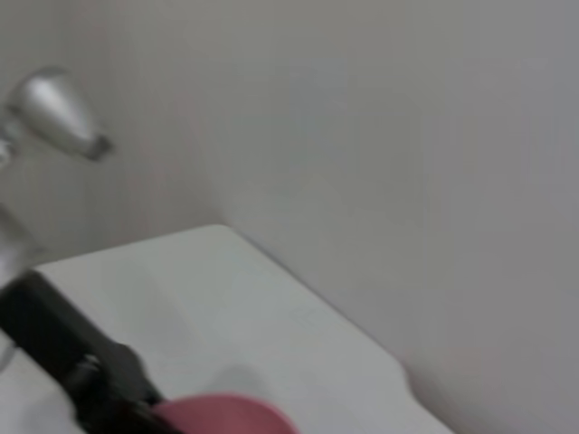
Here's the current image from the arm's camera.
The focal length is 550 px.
* **closer to camera (the spot at pixel [213, 263] vs the spot at pixel [410, 412]):** spot at pixel [410, 412]
* **closer to camera (the spot at pixel [171, 177] vs the spot at pixel [361, 43]):** spot at pixel [361, 43]
* **closer to camera (the spot at pixel [59, 181] vs the spot at pixel [378, 242]):** spot at pixel [378, 242]
* **estimated depth of the spot at pixel [422, 112] (centimeters):** 42.0
